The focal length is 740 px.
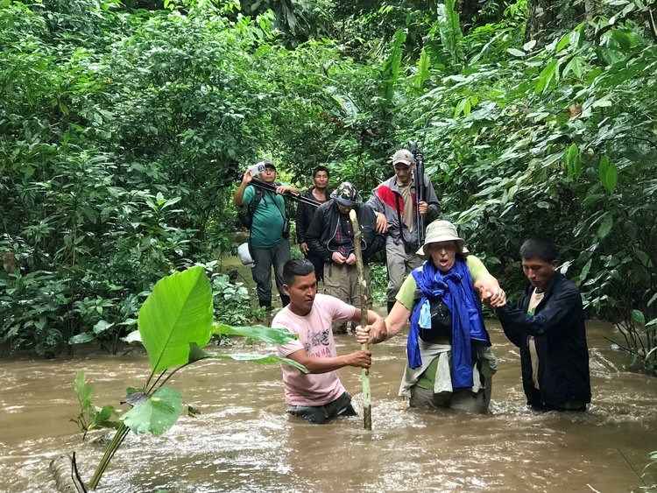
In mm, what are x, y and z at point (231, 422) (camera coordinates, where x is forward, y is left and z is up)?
(5547, 721, -1312)

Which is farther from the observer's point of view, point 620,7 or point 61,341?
point 61,341

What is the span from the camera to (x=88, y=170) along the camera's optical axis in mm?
7973

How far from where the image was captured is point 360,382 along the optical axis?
6926 millimetres

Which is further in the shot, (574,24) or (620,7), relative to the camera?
(574,24)

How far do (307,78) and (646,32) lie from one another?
26.1 feet

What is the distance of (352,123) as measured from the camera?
495 inches

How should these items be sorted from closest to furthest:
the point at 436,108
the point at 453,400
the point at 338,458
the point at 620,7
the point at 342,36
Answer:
the point at 338,458, the point at 453,400, the point at 620,7, the point at 436,108, the point at 342,36

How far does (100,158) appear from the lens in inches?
319

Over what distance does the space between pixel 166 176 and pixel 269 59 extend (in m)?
3.71

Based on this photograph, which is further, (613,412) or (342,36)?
(342,36)

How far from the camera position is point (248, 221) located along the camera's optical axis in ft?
31.8

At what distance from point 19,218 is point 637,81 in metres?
6.56

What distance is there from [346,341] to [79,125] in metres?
4.00

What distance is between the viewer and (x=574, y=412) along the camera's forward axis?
5094 mm

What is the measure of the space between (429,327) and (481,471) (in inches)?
47.6

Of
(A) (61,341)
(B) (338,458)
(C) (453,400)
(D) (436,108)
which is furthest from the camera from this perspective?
(D) (436,108)

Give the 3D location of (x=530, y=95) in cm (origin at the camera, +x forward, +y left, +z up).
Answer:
(628, -170, 128)

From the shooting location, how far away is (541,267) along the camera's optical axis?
5.00m

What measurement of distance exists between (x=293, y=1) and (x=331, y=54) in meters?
6.03

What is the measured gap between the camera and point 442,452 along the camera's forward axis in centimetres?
450

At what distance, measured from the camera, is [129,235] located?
27.2 ft

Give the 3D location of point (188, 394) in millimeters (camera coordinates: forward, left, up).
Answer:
(6531, 1226, -1299)
